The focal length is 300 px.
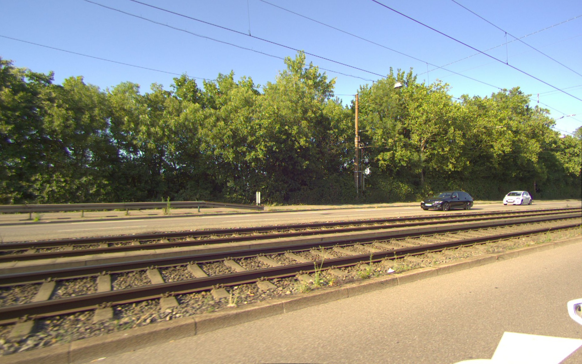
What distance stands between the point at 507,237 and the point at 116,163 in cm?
2146

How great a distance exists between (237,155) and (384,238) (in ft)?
56.4

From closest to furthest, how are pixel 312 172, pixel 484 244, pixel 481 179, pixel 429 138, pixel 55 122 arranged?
pixel 484 244
pixel 55 122
pixel 312 172
pixel 429 138
pixel 481 179

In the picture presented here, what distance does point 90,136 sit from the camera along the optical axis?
18.1 m

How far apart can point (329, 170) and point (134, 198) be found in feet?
66.6

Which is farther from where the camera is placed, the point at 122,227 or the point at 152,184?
the point at 152,184

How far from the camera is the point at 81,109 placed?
20066 mm

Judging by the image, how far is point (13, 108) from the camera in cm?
1633

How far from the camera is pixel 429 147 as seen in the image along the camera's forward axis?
148 ft

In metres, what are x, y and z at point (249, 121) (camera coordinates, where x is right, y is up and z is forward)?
(-3.49, 4.79, 23.81)

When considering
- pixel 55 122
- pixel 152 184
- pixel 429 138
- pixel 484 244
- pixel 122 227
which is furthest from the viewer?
pixel 429 138

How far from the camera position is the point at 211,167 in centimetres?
2537

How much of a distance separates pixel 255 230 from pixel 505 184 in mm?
57845

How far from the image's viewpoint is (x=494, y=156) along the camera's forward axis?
47441 millimetres

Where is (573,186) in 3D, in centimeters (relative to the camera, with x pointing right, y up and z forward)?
(6780, -42, 7219)

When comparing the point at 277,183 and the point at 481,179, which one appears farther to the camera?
the point at 481,179

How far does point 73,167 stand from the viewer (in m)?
19.2

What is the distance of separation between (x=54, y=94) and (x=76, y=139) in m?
2.94

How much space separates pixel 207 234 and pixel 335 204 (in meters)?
18.1

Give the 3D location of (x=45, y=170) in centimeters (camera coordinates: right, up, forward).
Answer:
(-1429, 79, 1722)

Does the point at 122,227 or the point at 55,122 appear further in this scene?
the point at 55,122

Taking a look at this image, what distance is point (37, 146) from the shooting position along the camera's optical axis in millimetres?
17482

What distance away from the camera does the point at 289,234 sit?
8.28 metres
